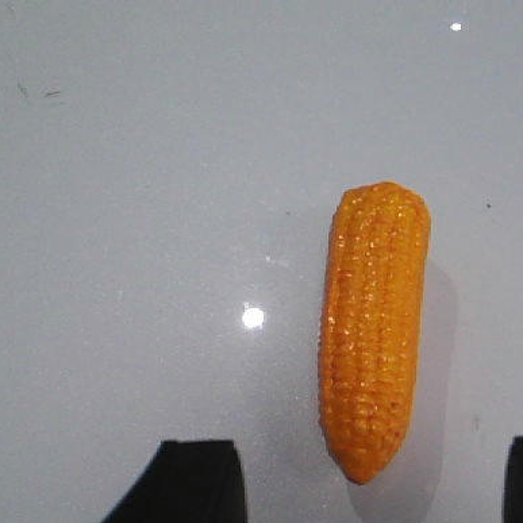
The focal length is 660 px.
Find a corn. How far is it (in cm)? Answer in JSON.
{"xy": [381, 222], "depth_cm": 29.1}
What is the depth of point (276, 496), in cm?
27.7
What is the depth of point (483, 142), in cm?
37.1
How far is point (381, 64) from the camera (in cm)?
41.0
